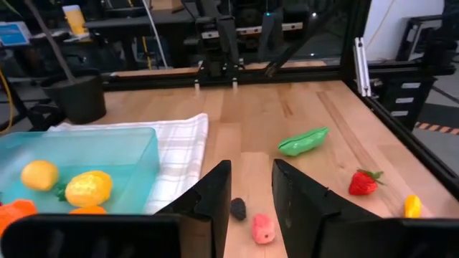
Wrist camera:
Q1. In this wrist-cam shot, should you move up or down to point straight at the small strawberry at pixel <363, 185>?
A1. Down

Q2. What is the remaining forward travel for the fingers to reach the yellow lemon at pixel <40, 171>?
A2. About 7.7 inches

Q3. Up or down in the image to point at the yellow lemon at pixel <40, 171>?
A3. Down

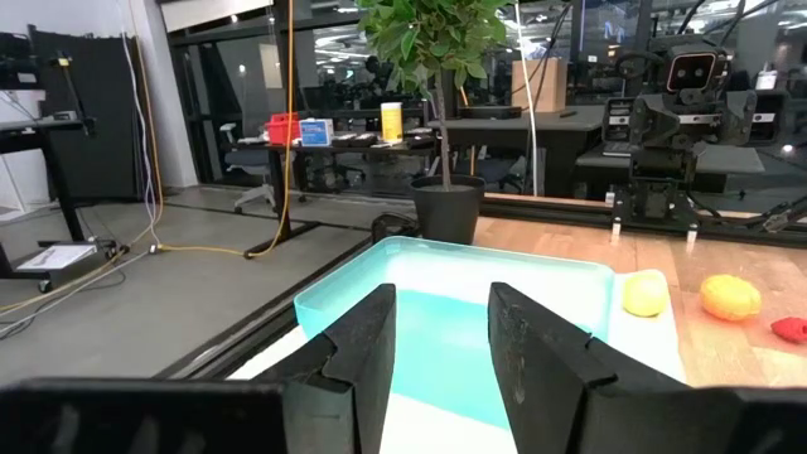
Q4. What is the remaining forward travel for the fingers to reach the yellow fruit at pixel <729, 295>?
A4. About 10.6 inches

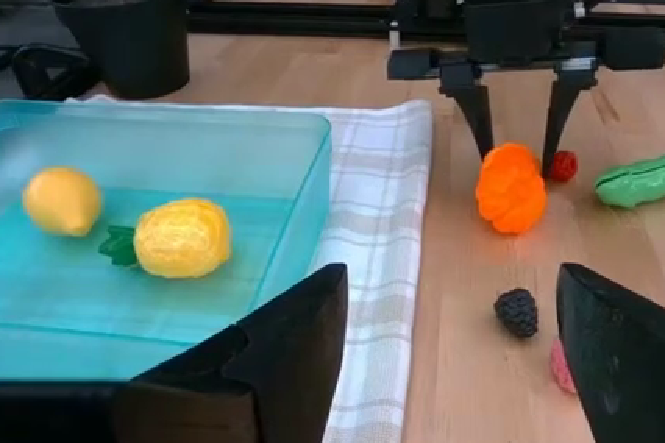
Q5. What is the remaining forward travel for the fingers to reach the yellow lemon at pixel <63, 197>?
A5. About 7.9 inches

